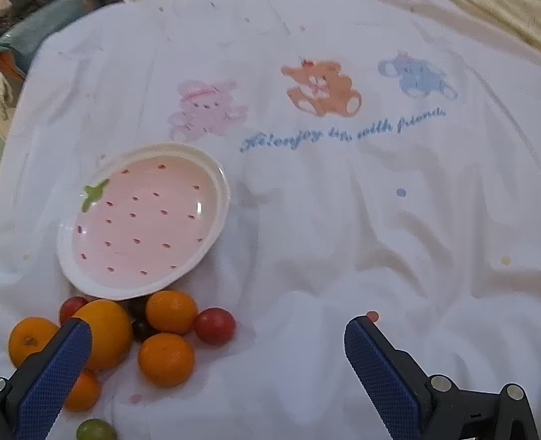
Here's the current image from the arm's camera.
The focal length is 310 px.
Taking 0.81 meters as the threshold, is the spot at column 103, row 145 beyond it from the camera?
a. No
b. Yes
a. No
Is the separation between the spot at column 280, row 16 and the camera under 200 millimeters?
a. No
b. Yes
a. No
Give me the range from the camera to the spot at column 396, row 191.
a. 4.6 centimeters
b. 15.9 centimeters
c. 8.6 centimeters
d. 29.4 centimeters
d. 29.4 centimeters
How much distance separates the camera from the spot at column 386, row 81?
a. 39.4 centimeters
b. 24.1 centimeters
a. 39.4 centimeters
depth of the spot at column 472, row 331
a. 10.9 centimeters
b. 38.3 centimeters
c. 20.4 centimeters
c. 20.4 centimeters
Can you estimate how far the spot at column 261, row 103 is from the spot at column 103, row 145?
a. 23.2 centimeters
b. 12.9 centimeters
a. 23.2 centimeters
